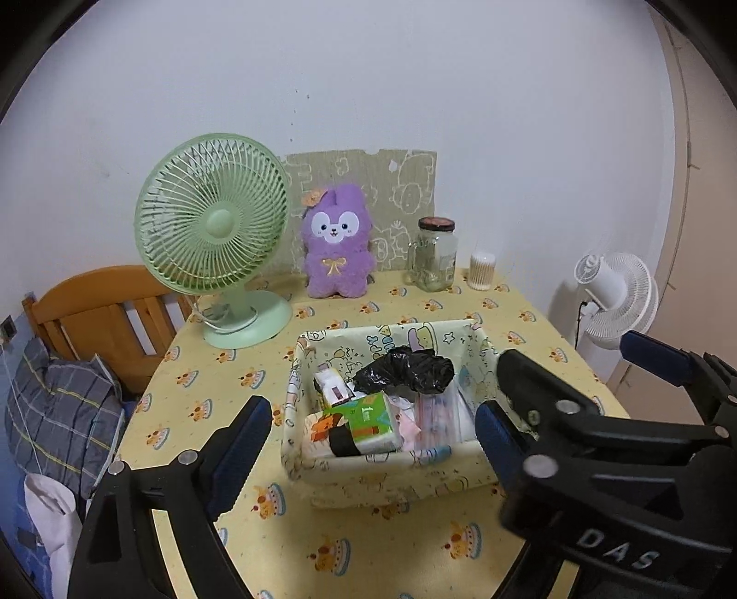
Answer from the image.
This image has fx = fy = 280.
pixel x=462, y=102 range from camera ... 459 millimetres
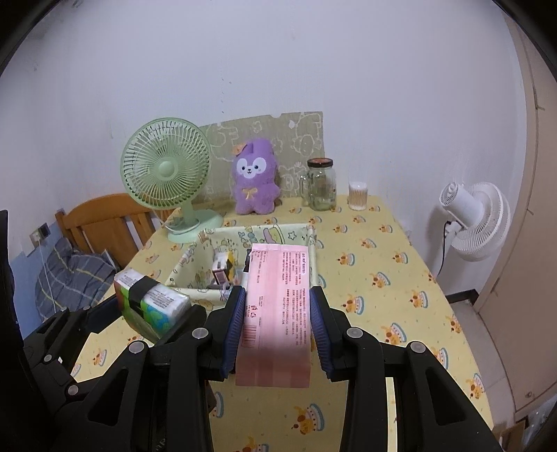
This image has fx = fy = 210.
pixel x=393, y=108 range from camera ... 517 millimetres
